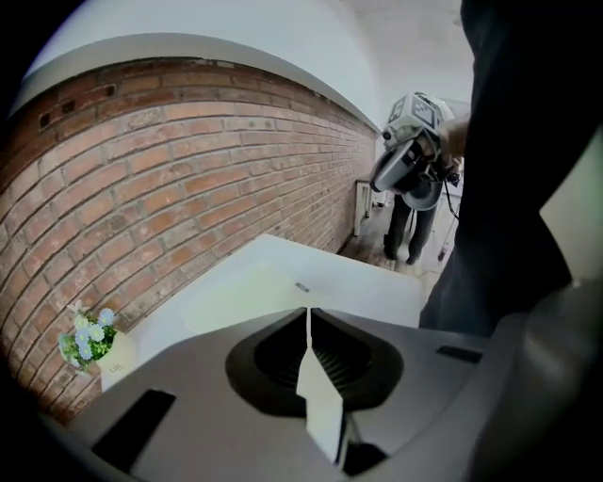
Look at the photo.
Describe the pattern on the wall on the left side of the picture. reddish-brown brick pattern
Is the spot at pixel (x=268, y=237) less than 100 cm out from the lens? True or false? true
From where this photo was taken, how far away is the spot at pixel (x=177, y=303), in centimetres? 32.9 cm
Work out how far the spot located at (x=247, y=295) is from the camera's viewpoint. Measure in centimetres. 35.5 cm
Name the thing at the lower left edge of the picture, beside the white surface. a pot of flowers
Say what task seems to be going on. unclear; possibly demonstrating with hand-held grippers
Range to the spot at pixel (x=390, y=331), in centimetres? 6.1 cm
